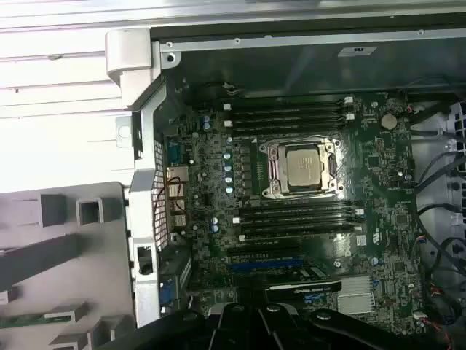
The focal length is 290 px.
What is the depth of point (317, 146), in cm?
35.6
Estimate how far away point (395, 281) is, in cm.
35.7
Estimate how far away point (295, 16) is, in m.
0.382
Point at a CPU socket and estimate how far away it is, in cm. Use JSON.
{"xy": [301, 163], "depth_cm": 35.2}
